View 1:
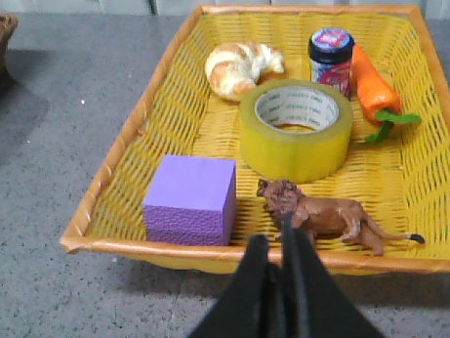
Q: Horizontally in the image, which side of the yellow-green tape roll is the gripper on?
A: left
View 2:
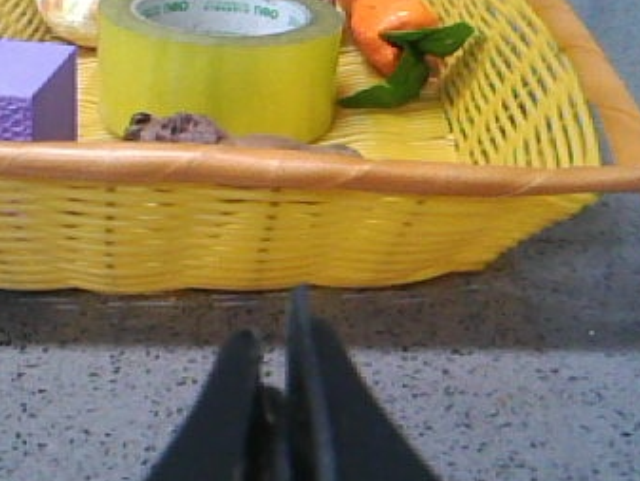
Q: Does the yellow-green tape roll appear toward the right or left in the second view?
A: left
